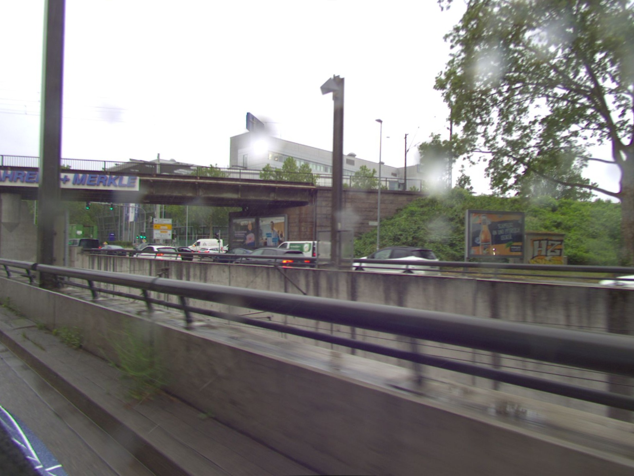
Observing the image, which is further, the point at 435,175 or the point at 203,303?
the point at 435,175

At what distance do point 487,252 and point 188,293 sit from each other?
16.9 metres

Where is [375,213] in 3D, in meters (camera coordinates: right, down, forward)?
(5.00, -2.00, 33.25)

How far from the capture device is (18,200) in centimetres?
2931

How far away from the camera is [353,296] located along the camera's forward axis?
12.0 m

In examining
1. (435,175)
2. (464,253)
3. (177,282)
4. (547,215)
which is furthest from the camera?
(547,215)

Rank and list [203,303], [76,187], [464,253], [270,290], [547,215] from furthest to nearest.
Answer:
[547,215]
[76,187]
[464,253]
[203,303]
[270,290]

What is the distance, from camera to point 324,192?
3249 centimetres

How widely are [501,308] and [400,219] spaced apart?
23.7 metres

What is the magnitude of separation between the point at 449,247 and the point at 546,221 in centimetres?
1148

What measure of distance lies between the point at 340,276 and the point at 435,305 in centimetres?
330

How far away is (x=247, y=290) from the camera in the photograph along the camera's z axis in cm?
1576

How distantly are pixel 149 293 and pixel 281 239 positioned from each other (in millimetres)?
13747

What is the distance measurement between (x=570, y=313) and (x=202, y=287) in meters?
14.5

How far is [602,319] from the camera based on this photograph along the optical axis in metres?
7.63

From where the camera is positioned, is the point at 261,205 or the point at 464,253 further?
the point at 261,205

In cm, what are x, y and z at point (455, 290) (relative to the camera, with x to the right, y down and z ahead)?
(346, 127, 977)

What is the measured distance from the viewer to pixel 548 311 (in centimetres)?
830

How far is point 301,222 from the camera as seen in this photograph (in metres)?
32.6

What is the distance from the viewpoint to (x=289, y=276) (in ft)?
46.3

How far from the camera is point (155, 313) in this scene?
21267 millimetres

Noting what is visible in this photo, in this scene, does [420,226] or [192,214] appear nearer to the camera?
[420,226]

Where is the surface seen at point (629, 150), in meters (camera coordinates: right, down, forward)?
(15.16, -4.13, 18.49)
